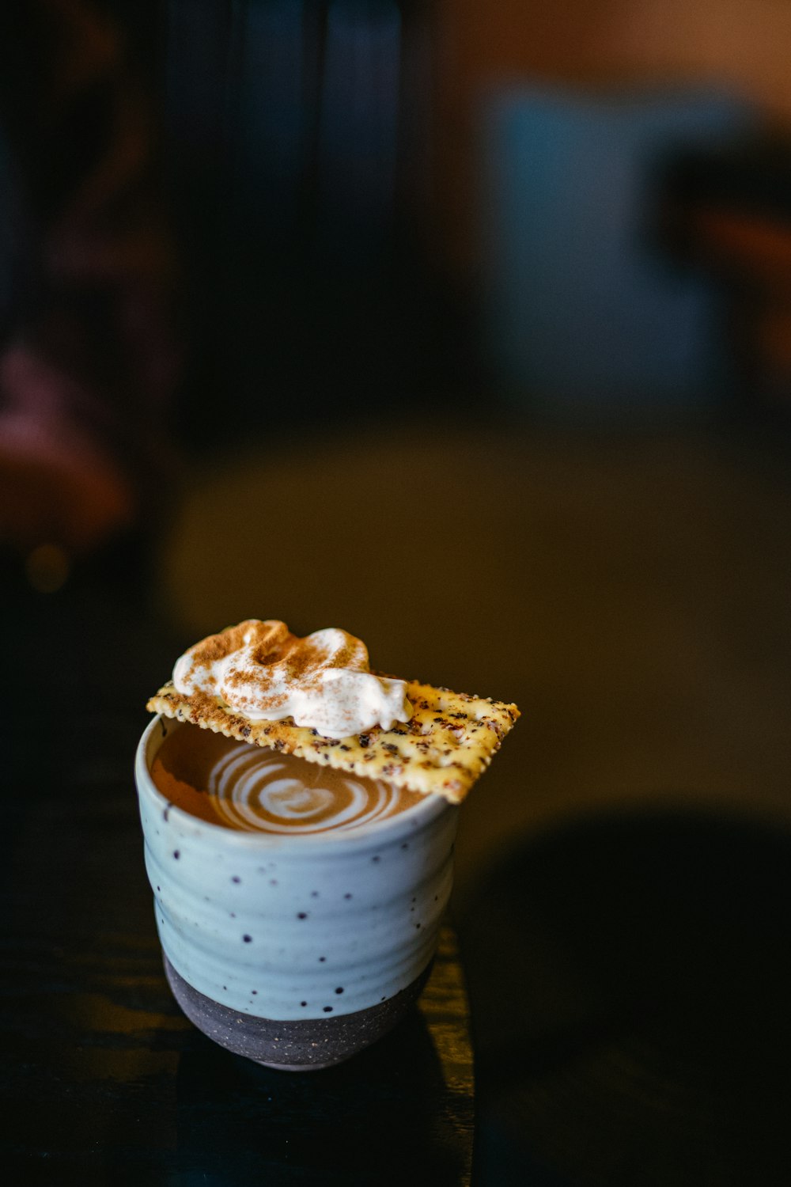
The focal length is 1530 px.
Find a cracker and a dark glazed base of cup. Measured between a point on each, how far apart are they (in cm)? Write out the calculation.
Cracker: at (375, 752), depth ~ 39.9 cm
Dark glazed base of cup: at (297, 1033), depth ~ 39.4 cm
Offset across the image ~ 7.4 cm
Depth offset = 39.9 - 39.4 = 0.5 cm
Straight-line distance = sqrt(offset across the image**2 + depth offset**2) = sqrt(7.4**2 + 0.5**2) = 7.4 cm
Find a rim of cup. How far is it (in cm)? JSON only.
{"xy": [277, 840], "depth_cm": 36.9}
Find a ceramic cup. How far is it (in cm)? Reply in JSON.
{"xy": [294, 923], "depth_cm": 37.6}
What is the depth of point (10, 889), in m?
0.468
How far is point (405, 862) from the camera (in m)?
0.379
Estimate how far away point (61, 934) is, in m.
0.455
